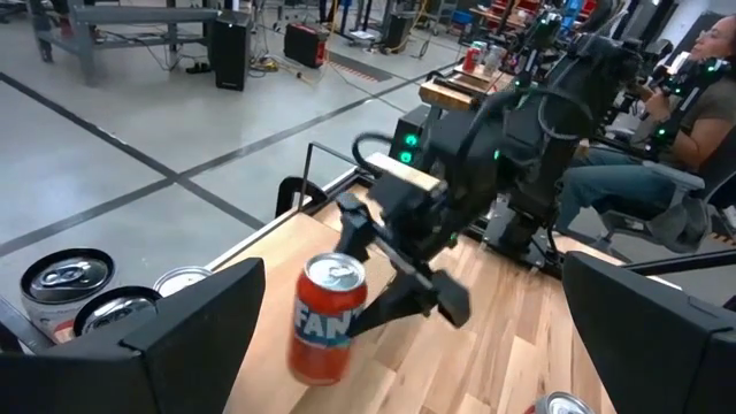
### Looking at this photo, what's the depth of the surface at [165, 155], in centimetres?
The camera is 232.0 centimetres from the surface at [165, 155].

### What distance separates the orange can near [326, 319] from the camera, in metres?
Somewhere near 0.317 metres.

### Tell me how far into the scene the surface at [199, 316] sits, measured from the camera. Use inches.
About 2.9 inches.

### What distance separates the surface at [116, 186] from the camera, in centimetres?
Depth: 196.6 centimetres.

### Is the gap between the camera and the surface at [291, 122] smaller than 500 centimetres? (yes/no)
Yes

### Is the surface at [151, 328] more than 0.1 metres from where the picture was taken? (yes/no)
No

